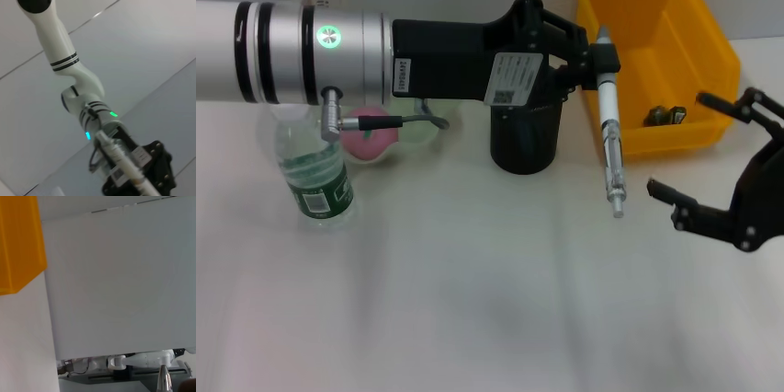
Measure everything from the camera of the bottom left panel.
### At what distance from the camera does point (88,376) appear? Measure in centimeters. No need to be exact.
I'd estimate 193cm.

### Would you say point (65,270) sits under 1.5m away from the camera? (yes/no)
Yes

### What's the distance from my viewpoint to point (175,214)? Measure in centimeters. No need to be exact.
Roughly 67cm.

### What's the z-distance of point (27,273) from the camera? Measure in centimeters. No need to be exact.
Depth: 41cm.

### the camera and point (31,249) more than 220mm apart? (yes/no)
Yes

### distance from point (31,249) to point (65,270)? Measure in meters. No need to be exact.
I get 0.32m.

